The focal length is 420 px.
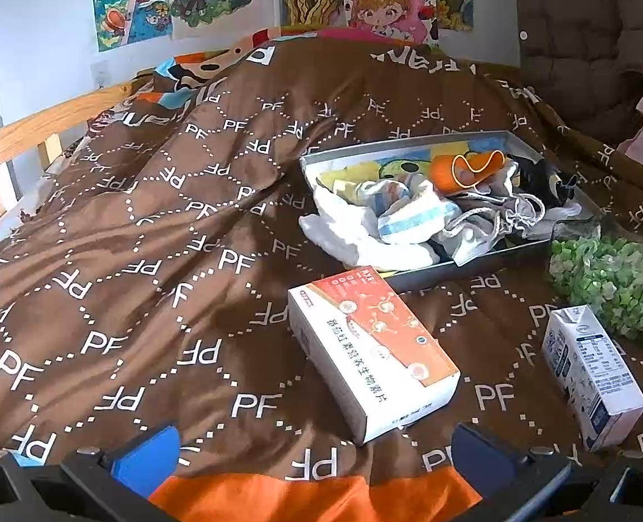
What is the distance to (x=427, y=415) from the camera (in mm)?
284

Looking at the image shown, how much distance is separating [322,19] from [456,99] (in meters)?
0.57

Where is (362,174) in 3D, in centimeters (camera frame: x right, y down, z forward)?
(5.6, -12.1, 57.9)

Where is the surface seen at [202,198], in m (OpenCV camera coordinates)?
(-0.137, -0.075, 0.474)

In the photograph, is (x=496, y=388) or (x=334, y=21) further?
(x=334, y=21)

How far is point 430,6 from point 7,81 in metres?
1.37

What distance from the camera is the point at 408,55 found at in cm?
71.9

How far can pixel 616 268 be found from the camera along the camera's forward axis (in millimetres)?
334

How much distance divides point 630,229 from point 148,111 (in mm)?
876

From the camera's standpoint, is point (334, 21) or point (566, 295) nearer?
point (566, 295)

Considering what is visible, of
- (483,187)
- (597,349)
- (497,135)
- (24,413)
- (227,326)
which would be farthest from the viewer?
(497,135)

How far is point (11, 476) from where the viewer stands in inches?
2.51

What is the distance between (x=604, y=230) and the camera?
1.286 feet

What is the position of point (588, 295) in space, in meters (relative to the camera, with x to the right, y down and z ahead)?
(0.238, 0.022, 0.322)

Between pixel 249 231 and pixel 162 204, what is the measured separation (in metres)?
0.10

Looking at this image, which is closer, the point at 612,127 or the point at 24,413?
the point at 24,413

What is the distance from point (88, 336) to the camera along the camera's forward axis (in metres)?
0.28

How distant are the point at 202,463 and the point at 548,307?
33.7cm

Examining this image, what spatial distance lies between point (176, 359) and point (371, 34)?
29.77 inches

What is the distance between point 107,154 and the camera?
602mm

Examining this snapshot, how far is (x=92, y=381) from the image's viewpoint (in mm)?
256

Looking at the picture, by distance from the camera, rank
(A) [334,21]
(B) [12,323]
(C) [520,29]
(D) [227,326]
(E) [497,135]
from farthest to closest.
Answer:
1. (A) [334,21]
2. (C) [520,29]
3. (E) [497,135]
4. (D) [227,326]
5. (B) [12,323]

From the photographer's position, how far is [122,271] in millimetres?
361
